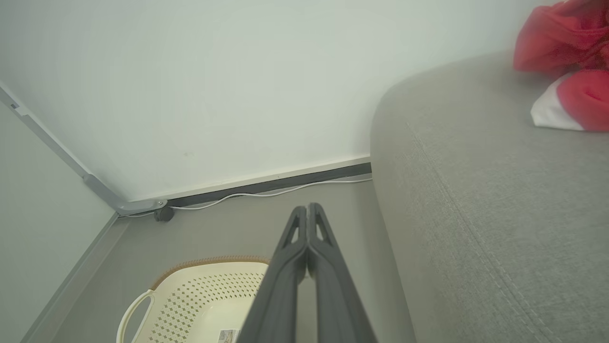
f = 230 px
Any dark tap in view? No.
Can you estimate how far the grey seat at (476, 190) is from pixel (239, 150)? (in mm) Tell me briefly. Between pixel (239, 150) and the grey seat at (476, 190), the distance is 678 millimetres.
